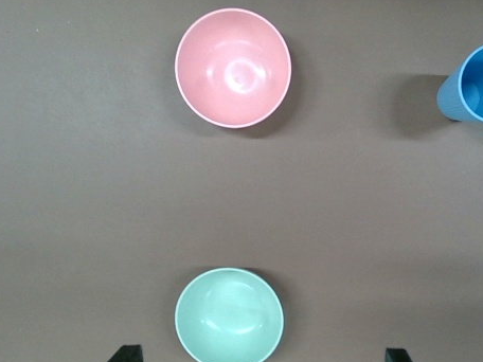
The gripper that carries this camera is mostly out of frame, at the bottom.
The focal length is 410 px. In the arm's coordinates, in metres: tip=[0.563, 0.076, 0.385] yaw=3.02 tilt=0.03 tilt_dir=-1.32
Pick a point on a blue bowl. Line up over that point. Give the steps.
Blue bowl: at (227, 312)
Going straight down, the gripper lands at: (287, 228)
Error right in the picture ≈ -0.084 m
Error up in the picture ≈ -0.112 m
Picture right, in the arm's axes = (cos(yaw), sin(yaw)) = (cos(3.02), sin(3.02)) = (-0.993, 0.121)
Picture up, in the arm's axes = (-sin(yaw), cos(yaw)) = (-0.121, -0.993)
Move = error right · picture right + error up · picture up = -0.084 · (-0.993, 0.121) + (-0.112) · (-0.121, -0.993) = (0.097, 0.101) m
Goal = tip + move = (0.563, 0.076) + (0.097, 0.101) = (0.660, 0.177) m
Distance to move = √(0.097² + 0.101²) = 0.140 m
Already lined up (within 0.02 m)? 0.140 ≥ 0.02, so no
